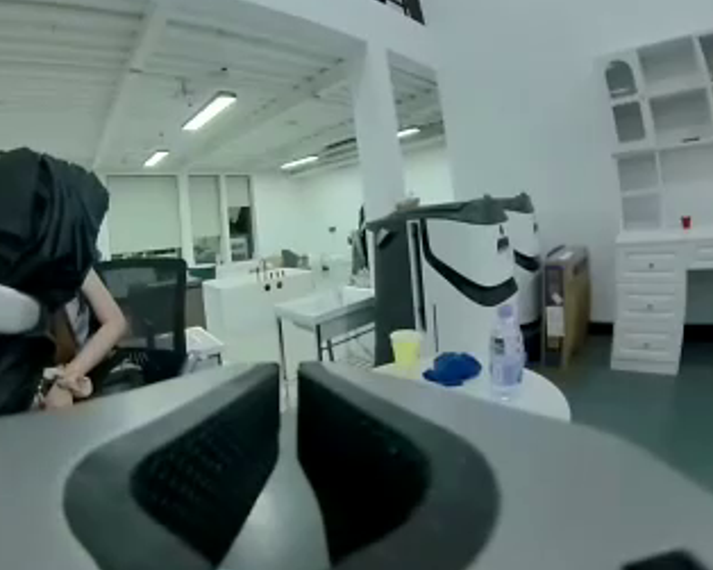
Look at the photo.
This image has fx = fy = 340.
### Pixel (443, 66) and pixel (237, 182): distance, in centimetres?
Around 310.9 centimetres.

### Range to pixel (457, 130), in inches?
Around 105.4 inches.

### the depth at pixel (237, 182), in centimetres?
Around 441.3 centimetres.

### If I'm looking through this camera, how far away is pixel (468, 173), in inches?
Around 107.4 inches.

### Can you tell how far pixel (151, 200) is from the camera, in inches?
Around 162.6 inches.

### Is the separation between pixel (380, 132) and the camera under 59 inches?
No.

